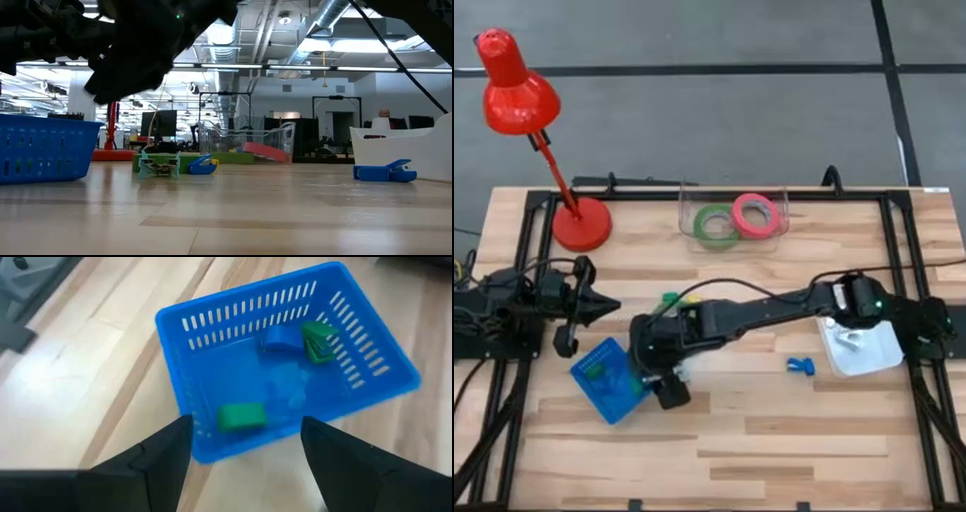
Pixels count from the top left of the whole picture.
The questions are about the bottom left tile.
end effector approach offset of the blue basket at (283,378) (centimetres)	10.0
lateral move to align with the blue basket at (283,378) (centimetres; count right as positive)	+4.0
